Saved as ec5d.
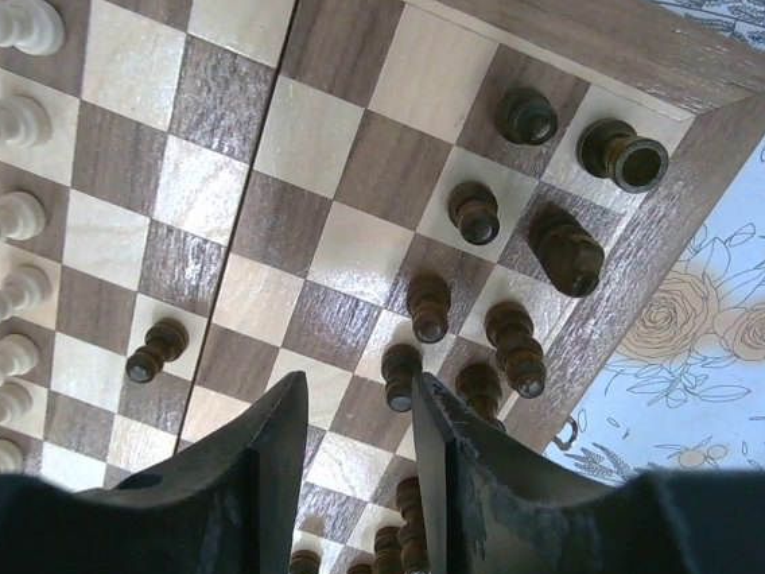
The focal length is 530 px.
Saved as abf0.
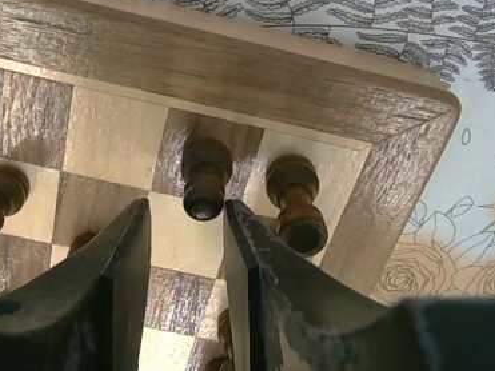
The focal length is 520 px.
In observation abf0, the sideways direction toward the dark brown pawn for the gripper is left.
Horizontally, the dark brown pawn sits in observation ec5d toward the right.
